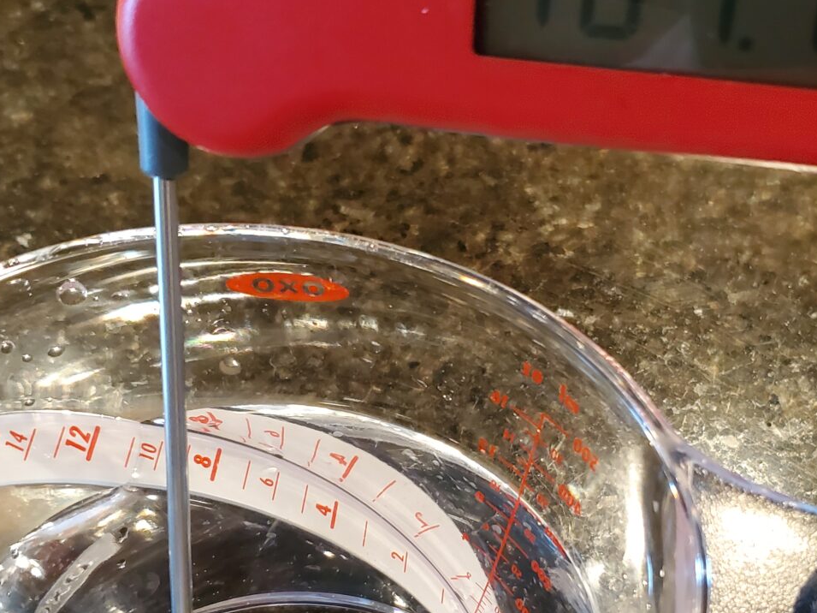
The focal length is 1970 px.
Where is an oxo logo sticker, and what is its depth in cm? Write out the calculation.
Location: (286, 286)
Opposite edges: (227, 281), (346, 291)
Apparent size = sqrt((346 - 227)**2 + (291 - 281)**2) = 119 px
True size ~ 2.1 cm
Depth = focal length * true size / apparent size = 1970 * 2.1 / 119 = 34.8 cm
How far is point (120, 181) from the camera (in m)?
0.383
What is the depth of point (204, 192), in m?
0.383
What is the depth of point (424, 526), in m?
0.342
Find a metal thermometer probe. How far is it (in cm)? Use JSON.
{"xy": [173, 376], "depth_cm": 27.1}
